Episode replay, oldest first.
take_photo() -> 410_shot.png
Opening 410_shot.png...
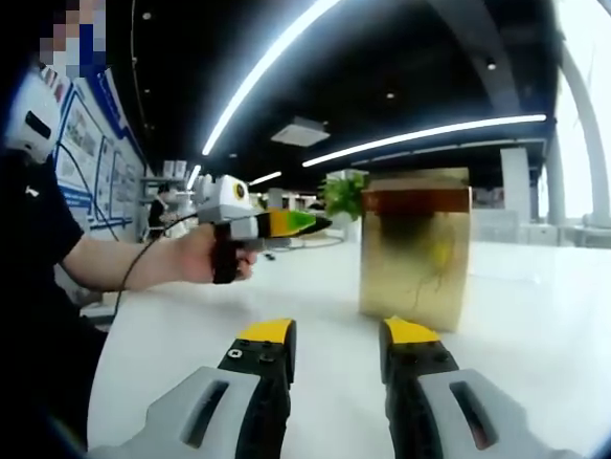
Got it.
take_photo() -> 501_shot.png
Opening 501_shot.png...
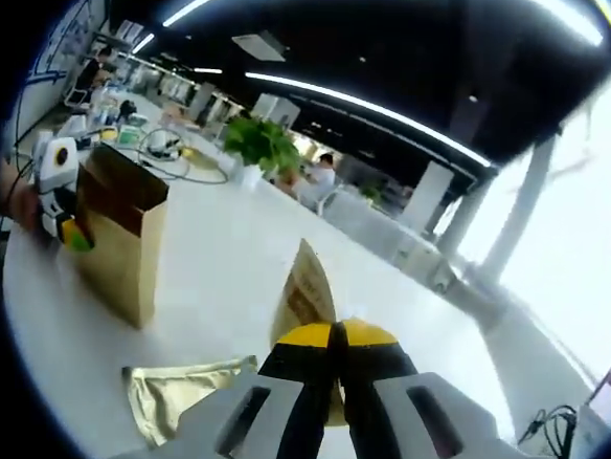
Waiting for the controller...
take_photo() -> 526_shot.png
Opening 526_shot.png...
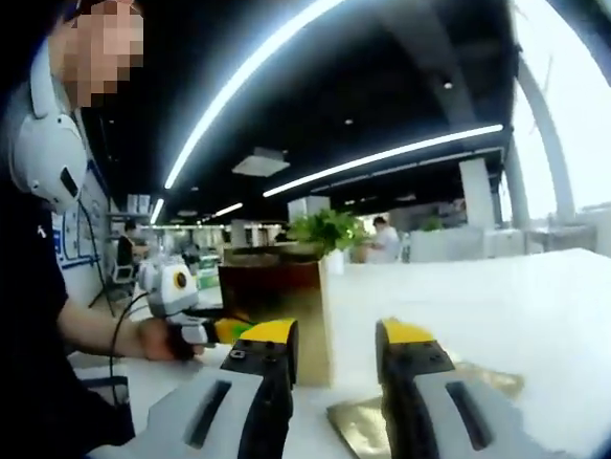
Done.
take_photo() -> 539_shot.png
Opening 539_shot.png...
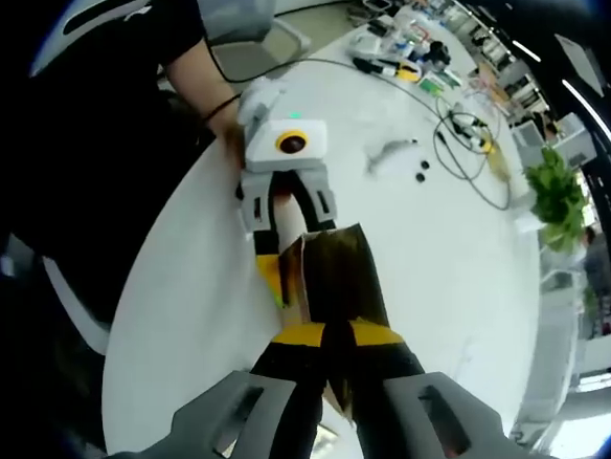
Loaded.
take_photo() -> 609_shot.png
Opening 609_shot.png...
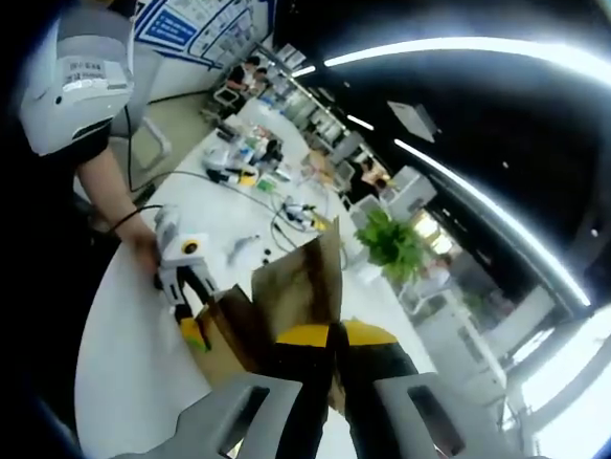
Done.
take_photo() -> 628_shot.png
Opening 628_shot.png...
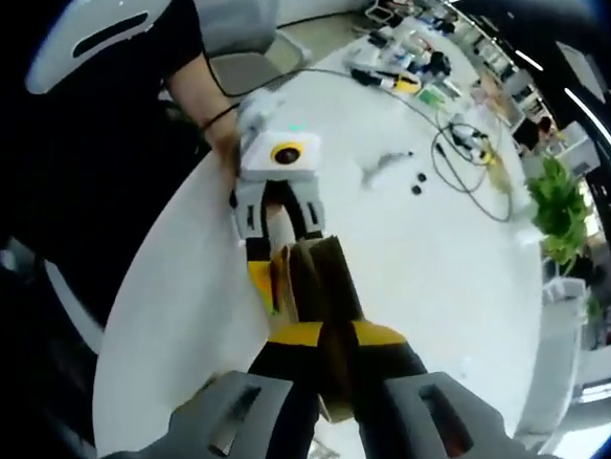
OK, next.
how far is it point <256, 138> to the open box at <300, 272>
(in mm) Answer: 114 millimetres
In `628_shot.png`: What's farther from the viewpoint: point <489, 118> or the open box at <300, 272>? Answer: point <489, 118>
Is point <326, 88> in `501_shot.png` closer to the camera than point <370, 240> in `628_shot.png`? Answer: no
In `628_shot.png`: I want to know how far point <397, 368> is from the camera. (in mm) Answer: 65 millimetres
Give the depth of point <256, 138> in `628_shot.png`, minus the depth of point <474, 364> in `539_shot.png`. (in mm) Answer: -149 millimetres
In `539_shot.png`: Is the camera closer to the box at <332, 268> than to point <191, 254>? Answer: yes
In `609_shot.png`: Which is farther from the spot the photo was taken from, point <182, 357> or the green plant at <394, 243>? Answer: the green plant at <394, 243>
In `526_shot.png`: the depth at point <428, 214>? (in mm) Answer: 4791 millimetres
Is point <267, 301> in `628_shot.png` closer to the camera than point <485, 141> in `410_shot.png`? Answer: yes
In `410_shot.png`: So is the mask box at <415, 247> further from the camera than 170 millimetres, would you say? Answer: yes
